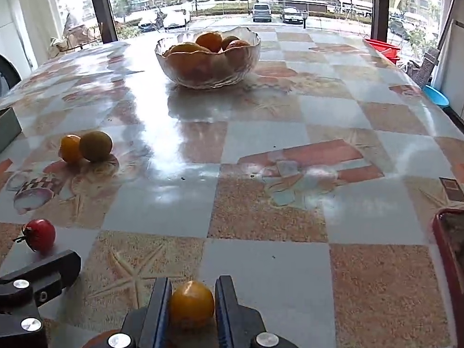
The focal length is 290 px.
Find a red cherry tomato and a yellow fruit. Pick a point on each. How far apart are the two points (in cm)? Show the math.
Red cherry tomato: pixel (38, 231), depth ≈ 15.4 cm
Yellow fruit: pixel (191, 303), depth ≈ 11.3 cm
Difference across the image ≈ 9.6 cm
Depth difference = 15.4 - 11.3 = 4.1 cm
Distance = √(difference across the image² + depth difference²) = √(9.6² + 4.1²) = 10.4 cm
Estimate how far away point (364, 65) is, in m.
0.322
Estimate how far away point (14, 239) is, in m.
0.176
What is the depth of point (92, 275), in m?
0.148
